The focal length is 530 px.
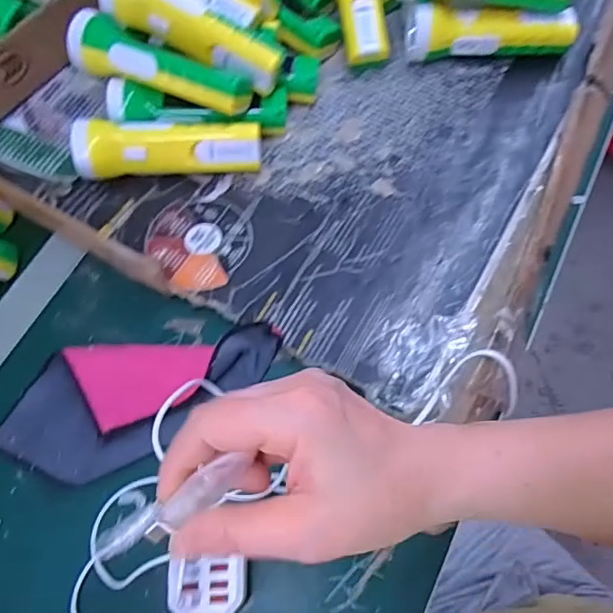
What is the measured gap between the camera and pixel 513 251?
1.543 feet

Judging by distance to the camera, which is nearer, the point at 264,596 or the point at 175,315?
the point at 264,596

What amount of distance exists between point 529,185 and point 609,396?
84.7cm

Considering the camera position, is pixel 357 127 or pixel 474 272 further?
pixel 357 127

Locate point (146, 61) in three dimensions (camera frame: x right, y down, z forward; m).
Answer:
(-0.144, -0.220, 0.487)

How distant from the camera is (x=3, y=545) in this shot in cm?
39.7

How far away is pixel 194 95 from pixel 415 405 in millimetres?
333

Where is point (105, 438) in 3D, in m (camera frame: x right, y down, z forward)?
(-0.156, 0.103, 0.408)

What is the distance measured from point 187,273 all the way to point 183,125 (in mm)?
138

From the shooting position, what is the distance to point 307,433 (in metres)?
0.211

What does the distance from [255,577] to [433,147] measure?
1.369 ft

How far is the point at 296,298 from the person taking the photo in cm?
45.8

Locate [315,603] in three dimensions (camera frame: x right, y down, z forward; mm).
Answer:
(6, 214, 370)

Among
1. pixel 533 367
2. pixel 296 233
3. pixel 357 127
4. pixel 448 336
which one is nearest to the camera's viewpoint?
pixel 448 336

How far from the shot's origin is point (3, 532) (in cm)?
40.0

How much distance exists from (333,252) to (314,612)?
290 mm

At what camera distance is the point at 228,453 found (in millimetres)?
231

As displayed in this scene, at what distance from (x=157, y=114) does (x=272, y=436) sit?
400 mm

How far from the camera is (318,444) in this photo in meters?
0.212

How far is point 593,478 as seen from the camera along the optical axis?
245 millimetres

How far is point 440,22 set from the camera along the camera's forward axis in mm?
536

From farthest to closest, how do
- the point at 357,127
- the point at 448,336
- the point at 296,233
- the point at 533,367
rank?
the point at 533,367
the point at 357,127
the point at 296,233
the point at 448,336
